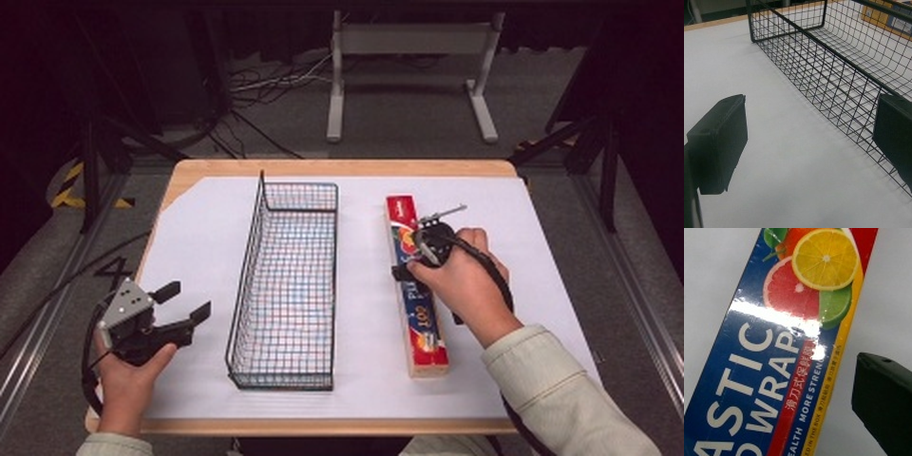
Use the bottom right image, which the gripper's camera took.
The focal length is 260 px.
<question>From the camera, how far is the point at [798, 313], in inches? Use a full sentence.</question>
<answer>In this image, the depth of the point at [798, 313] is roughly 4.3 in.</answer>
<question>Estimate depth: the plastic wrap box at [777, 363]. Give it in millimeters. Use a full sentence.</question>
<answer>The camera sees the plastic wrap box at [777, 363] at a depth of 102 mm.</answer>
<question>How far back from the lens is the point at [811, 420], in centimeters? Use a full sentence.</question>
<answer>The distance between the lens and the point at [811, 420] is 9.8 cm.</answer>
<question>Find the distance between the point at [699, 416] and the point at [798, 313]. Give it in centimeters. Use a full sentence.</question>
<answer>The 3D distance between the point at [699, 416] and the point at [798, 313] comes to 5.8 cm.</answer>
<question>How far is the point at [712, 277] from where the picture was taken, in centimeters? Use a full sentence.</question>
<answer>The depth of the point at [712, 277] is 16.8 cm.</answer>
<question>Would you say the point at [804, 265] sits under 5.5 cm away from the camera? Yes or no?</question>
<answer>No</answer>
